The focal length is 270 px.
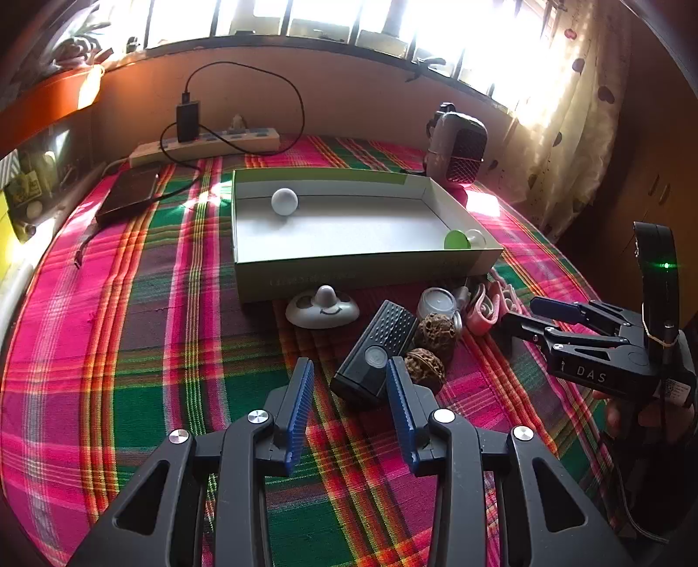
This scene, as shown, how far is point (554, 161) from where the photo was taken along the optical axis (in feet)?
1.815

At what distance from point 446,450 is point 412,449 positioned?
10 mm

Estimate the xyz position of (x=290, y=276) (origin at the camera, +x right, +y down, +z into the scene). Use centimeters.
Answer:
(-3.6, -1.2, 16.4)

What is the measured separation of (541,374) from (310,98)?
57.8 cm

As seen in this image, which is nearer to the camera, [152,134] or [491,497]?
[491,497]

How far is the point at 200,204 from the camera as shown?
0.238 meters

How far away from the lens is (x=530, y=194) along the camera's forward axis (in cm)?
65.2

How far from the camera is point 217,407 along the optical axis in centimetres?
12.2

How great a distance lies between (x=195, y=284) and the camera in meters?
0.172

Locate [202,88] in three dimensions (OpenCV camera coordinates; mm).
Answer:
(-273, -387, 330)

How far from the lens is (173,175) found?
0.938 ft

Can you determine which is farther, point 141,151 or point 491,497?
point 141,151

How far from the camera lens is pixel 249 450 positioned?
0.201 feet

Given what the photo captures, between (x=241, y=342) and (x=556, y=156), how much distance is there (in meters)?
0.904

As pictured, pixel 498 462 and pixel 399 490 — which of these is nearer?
pixel 498 462

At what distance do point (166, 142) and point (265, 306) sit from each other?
383 mm

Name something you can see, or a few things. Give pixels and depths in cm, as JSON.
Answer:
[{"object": "power strip", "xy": [204, 146], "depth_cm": 32.2}, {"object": "white smiling dish", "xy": [323, 307], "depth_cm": 15.4}, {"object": "black ribbed gadget", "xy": [374, 353], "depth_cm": 14.0}]

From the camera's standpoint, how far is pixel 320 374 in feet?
0.489
